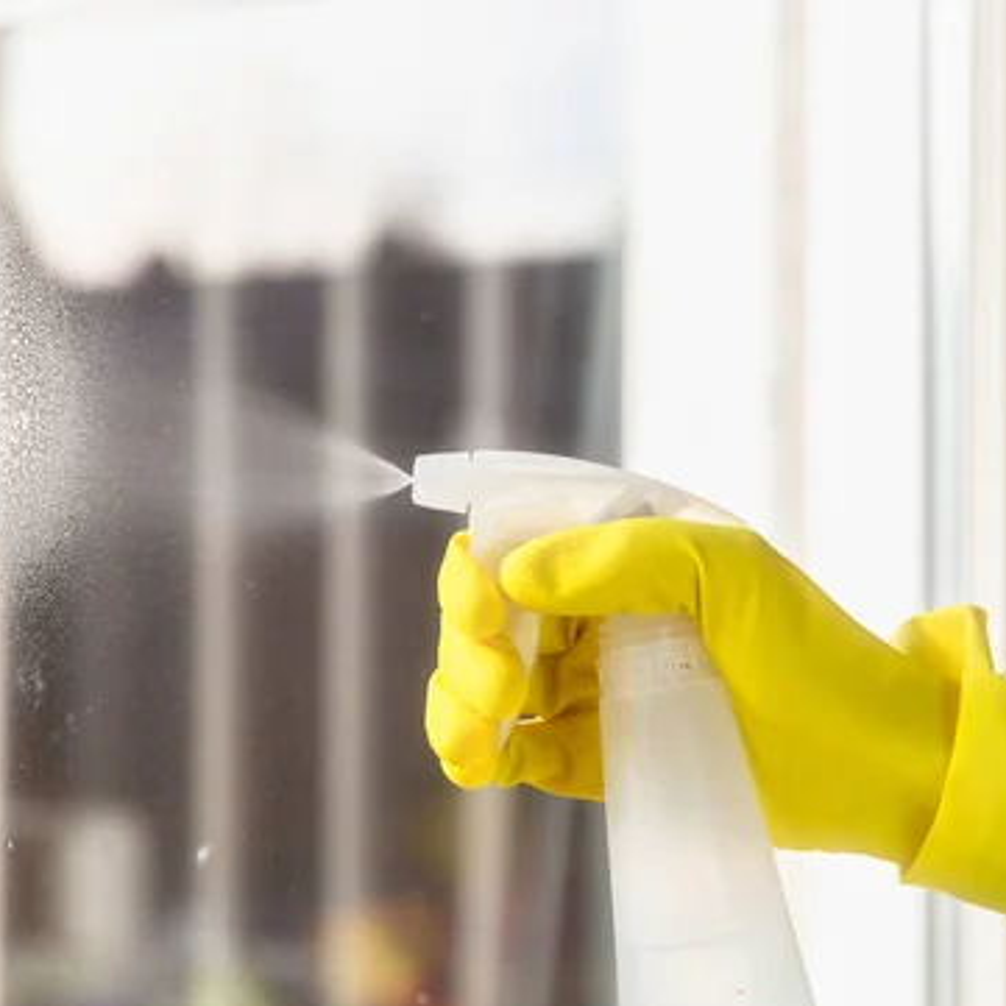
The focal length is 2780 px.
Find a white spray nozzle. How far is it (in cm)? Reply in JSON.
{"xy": [547, 489], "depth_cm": 85.3}
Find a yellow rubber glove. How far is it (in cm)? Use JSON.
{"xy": [823, 720], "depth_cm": 87.4}
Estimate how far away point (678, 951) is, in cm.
83.0
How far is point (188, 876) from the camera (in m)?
1.061
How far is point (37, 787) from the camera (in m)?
0.941
